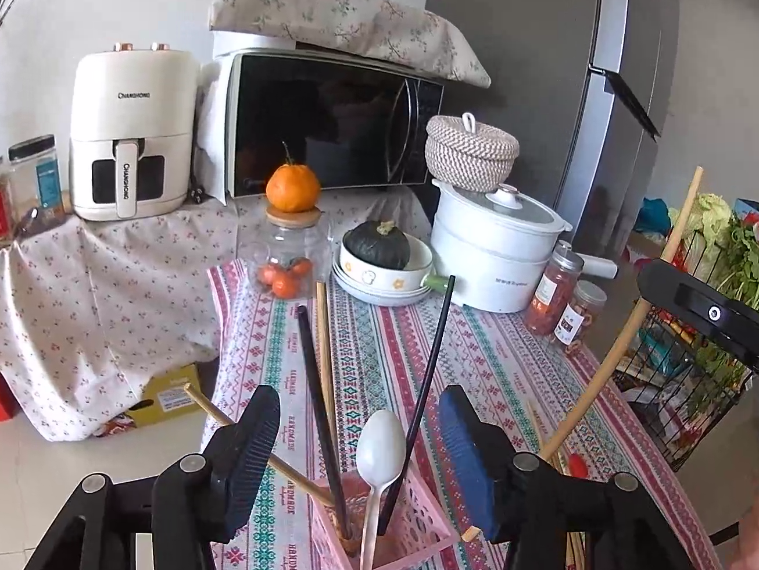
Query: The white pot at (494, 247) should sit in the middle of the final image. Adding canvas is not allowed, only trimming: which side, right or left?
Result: Left
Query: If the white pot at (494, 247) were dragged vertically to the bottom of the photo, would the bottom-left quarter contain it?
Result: No
